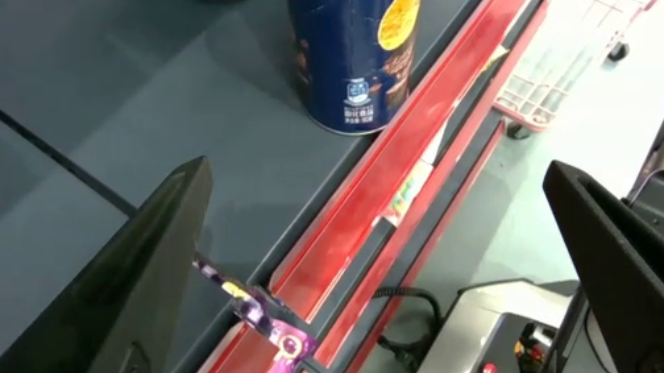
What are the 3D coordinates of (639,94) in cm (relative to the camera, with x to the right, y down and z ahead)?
(101.9, -30.6, 139.8)

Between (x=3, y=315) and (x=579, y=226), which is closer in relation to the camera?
(x=579, y=226)

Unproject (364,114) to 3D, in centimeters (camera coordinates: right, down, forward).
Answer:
(1.8, -4.1, 24.6)

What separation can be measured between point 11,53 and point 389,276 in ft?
2.861

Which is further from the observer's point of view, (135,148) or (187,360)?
(135,148)

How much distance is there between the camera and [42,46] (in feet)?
0.993

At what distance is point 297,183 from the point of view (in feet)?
0.811

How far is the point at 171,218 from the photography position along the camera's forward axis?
10.0 cm

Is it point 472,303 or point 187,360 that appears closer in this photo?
point 187,360

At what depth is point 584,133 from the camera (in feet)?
4.373

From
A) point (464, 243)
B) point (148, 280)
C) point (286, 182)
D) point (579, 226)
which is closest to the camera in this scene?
point (148, 280)

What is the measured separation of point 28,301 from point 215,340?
0.099 m

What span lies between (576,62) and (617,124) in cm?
25.2

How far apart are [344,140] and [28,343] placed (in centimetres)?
20.5

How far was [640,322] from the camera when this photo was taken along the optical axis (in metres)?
0.086

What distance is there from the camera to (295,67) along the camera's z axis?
28.8cm

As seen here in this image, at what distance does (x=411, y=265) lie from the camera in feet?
3.521

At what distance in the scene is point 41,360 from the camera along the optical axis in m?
0.069

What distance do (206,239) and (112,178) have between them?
2.78 inches

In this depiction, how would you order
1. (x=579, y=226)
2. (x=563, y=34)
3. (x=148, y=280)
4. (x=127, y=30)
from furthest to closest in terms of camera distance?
1. (x=563, y=34)
2. (x=127, y=30)
3. (x=579, y=226)
4. (x=148, y=280)

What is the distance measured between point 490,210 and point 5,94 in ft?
3.793

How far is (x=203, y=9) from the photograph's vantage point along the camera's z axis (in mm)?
315

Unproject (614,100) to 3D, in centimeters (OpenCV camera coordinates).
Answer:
(92.6, -28.0, 138.7)
